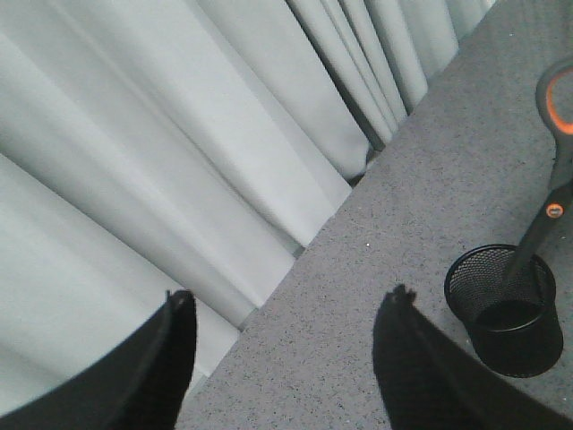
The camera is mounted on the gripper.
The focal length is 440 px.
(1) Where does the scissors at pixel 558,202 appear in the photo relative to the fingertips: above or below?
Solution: above
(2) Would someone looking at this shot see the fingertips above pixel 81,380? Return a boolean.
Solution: true
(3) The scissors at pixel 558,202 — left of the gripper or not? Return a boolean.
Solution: false
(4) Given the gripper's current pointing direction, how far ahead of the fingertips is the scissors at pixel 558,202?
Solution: 21.5 centimeters
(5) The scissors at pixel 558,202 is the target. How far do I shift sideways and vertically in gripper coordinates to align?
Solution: right by 20.9 centimeters, then down by 5.0 centimeters
